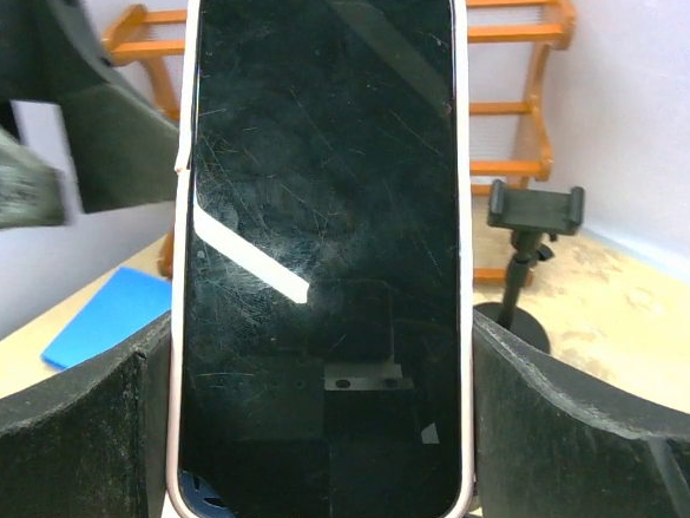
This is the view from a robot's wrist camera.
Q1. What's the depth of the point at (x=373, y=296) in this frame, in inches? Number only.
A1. 5

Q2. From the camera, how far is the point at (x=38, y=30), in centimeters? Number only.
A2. 21

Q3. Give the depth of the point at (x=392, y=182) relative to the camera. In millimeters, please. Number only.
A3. 129

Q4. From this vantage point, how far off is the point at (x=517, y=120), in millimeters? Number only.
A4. 676

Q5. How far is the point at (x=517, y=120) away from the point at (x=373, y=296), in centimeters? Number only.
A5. 62

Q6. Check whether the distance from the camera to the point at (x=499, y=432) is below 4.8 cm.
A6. No

